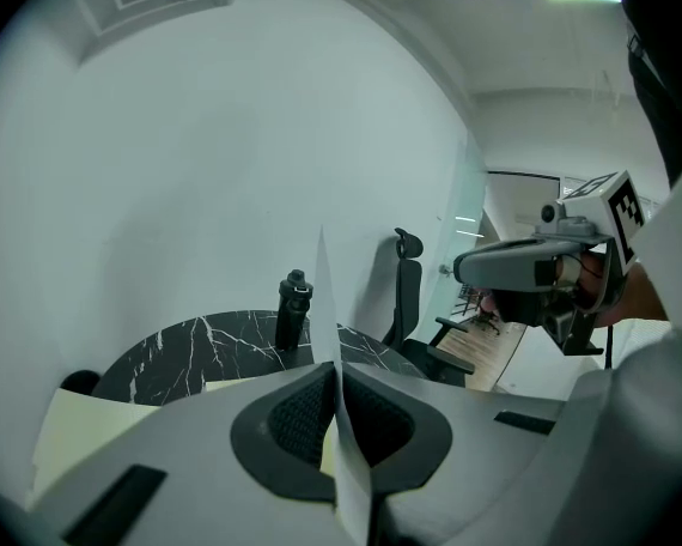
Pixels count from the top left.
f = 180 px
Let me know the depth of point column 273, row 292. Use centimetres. 82.0
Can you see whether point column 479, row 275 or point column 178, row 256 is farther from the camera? point column 178, row 256
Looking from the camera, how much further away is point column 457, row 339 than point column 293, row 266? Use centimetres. 219.7
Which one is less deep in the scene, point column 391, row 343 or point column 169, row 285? point column 169, row 285
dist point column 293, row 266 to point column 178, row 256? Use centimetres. 49.5
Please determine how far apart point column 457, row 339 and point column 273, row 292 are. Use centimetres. 359.4
